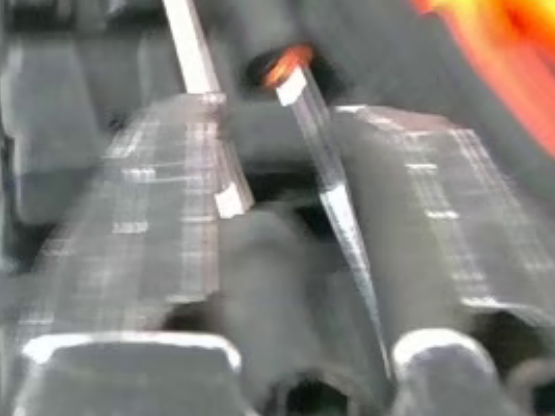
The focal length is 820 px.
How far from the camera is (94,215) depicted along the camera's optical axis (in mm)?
76

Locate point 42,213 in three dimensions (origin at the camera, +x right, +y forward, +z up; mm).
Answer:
(-48, 167, -1)

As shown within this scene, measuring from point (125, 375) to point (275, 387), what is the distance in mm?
12

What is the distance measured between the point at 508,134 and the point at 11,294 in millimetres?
112

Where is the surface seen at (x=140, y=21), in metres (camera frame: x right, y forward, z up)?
(-0.038, 0.222, 0.052)

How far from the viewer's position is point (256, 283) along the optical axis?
93mm

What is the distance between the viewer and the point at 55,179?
0.171 meters

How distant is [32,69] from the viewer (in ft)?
0.616

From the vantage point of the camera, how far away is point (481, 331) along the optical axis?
2.73 inches

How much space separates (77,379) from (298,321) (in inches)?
1.24

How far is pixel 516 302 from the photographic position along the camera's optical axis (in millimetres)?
69

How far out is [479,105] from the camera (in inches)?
7.56

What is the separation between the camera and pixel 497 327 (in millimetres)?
69

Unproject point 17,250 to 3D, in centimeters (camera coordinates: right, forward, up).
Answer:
(-5.3, 16.8, -0.9)

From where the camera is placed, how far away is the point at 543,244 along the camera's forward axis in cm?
7.3
